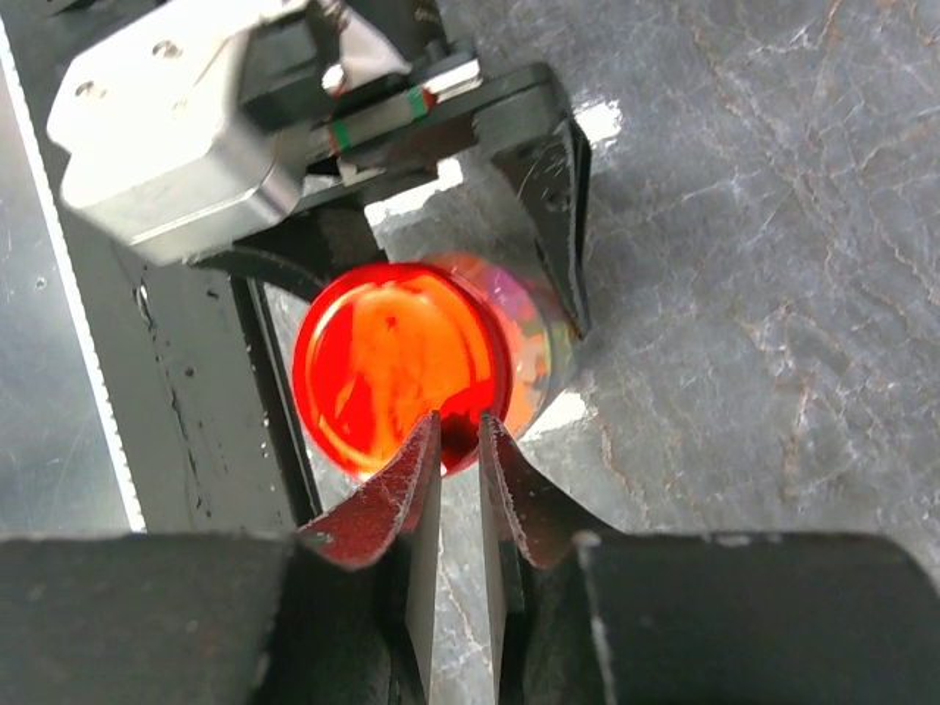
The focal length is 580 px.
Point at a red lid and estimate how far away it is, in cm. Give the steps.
Pixel: (400, 344)
Opposite edges: (292, 377), (506, 362)
Apparent span = sqrt((506 - 292)^2 + (377 - 362)^2) = 215 px
Actual span ≈ 6.2 cm
Distance from the camera = focal length * actual span / apparent span = 580 * 6.2 / 215 = 16.7 cm
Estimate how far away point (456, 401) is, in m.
0.153
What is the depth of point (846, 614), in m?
0.031
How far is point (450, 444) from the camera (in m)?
0.155
